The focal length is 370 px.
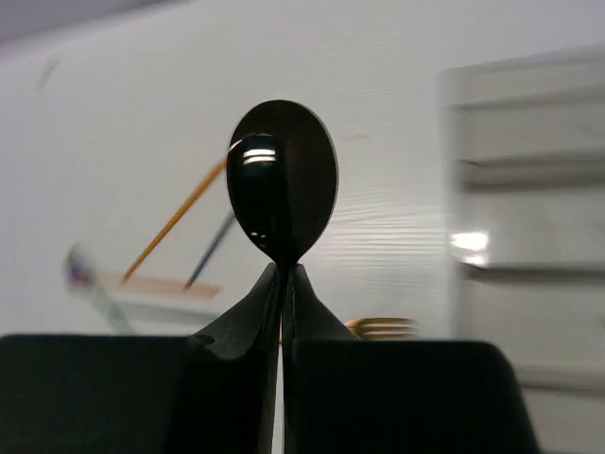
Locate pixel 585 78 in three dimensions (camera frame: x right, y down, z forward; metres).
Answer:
(0.240, -0.131, 0.311)

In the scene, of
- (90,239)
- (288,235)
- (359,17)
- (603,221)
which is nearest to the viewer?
(288,235)

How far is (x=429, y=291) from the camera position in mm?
327

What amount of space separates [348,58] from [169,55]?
9.42 inches

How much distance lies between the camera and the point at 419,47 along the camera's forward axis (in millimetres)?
365

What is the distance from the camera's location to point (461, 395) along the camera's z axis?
3.1cm

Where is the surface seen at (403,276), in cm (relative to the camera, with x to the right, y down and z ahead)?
(9.1, 4.0, 33.7)

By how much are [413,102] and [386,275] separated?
0.170m

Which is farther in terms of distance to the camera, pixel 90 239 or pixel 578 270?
pixel 90 239

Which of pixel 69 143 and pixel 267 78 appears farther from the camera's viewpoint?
pixel 69 143

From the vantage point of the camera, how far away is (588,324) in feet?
0.932

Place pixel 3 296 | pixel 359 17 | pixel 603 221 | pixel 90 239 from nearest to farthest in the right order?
1. pixel 603 221
2. pixel 359 17
3. pixel 90 239
4. pixel 3 296

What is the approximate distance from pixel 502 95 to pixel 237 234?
0.945 ft

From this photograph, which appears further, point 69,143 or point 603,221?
point 69,143

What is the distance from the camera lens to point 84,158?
494 millimetres

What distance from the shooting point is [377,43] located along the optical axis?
1.248 feet

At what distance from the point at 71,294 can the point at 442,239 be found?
444mm

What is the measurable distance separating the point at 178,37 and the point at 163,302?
0.336 m

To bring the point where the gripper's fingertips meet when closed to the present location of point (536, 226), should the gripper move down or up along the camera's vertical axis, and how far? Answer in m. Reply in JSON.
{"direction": "up", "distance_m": 0.022}

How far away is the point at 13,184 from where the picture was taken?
0.535 meters

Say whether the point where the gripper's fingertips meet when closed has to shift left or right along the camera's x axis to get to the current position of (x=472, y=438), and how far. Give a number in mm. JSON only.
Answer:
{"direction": "right", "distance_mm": 20}

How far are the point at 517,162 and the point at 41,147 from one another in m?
0.605

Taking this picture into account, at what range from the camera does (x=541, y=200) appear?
0.309 meters

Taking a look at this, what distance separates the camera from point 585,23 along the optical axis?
319 mm

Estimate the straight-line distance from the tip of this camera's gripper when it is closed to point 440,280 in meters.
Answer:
0.219

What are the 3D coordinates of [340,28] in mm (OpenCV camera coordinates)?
(41, -220, 397)

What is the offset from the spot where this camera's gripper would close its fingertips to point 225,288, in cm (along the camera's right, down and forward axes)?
(-7.6, 4.3, 24.4)
